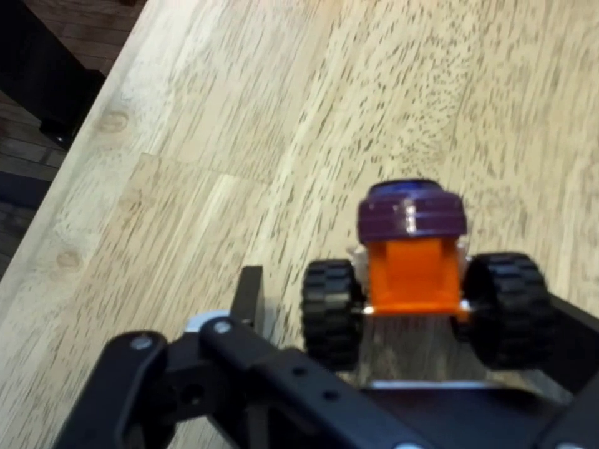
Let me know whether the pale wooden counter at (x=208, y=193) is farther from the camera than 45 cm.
nope

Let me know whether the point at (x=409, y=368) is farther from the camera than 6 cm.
yep

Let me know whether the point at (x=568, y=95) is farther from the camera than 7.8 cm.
yep

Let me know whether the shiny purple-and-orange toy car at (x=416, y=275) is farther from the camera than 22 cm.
nope

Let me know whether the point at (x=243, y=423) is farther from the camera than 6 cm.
yep

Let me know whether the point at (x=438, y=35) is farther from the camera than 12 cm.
yep

